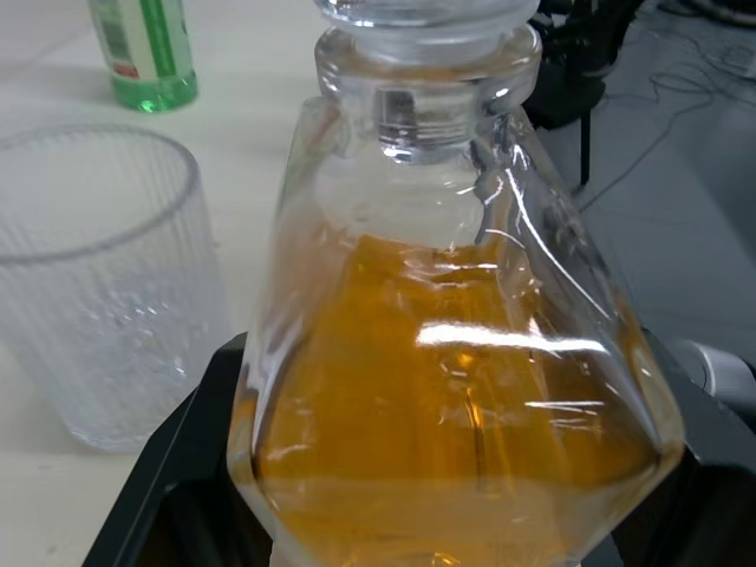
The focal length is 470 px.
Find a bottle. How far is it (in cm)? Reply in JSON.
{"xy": [143, 36], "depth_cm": 31.7}
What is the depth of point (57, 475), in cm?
16.0
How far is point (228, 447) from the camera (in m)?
0.063
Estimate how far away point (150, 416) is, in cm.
15.2
